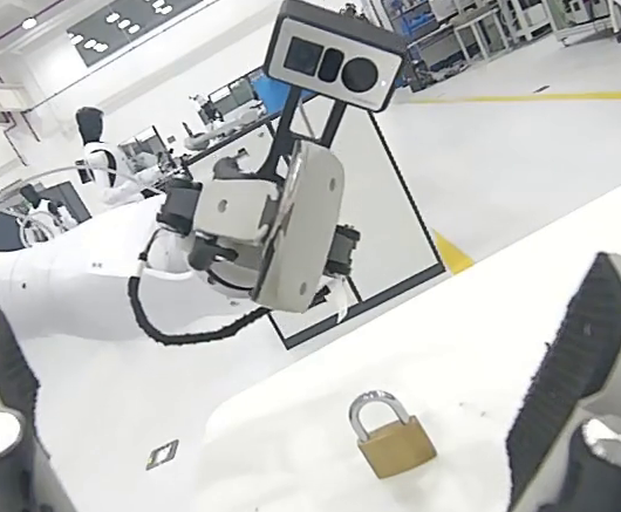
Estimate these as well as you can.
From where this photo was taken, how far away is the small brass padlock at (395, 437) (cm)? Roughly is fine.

38 cm

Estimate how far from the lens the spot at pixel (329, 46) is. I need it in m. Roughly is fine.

0.27 m

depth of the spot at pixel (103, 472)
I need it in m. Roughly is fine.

2.29 m

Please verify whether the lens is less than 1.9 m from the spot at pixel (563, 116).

no

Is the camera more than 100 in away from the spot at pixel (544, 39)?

yes

